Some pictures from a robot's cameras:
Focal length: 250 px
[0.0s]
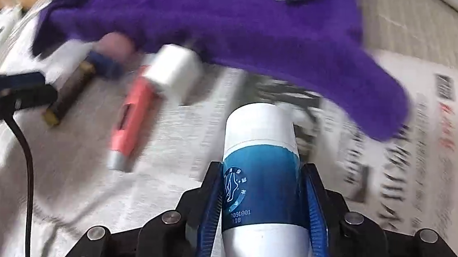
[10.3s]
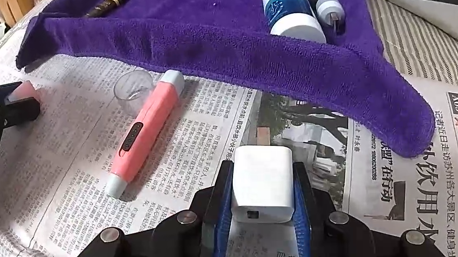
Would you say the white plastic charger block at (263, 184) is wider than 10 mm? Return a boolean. true
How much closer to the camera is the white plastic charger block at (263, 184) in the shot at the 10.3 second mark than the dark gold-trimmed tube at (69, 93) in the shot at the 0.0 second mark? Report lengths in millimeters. 68 mm
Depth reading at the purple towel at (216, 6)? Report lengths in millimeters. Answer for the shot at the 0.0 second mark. around 208 mm
